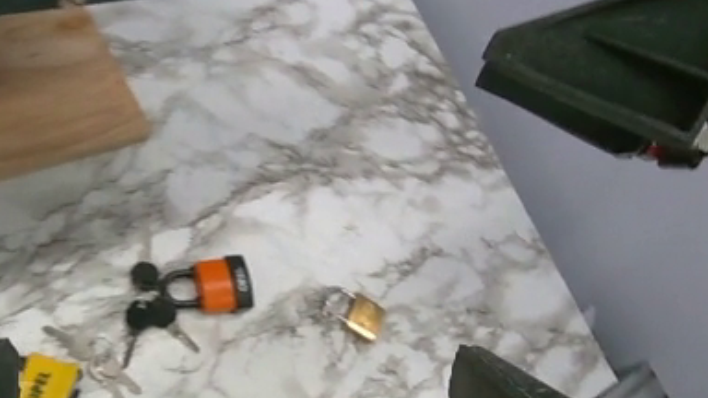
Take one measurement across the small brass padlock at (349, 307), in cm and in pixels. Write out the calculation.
Actual span ~ 5.6 cm
Edge pixels: (328, 294), (380, 328)
Span in pixels = sqrt((380 - 328)**2 + (328 - 294)**2) = 62 px
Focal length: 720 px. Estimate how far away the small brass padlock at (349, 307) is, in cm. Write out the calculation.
Distance from the camera = focal length * actual span / span in pixels = 720 * 5.6 / 62 = 65.0 cm
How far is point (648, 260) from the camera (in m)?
0.77
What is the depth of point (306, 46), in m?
0.75
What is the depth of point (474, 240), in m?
0.76
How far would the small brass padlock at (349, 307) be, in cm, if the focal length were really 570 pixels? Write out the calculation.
Distance from the camera = focal length * actual span / span in pixels = 570 * 5.6 / 62 = 51.5 cm
